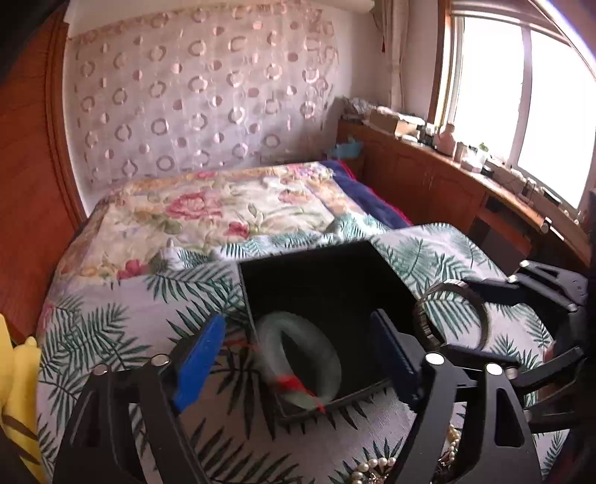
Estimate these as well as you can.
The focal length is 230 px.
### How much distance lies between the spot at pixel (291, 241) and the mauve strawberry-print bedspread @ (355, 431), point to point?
mauve strawberry-print bedspread not visible

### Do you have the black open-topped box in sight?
yes

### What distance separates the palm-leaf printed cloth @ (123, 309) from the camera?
approximately 19.2 centimeters

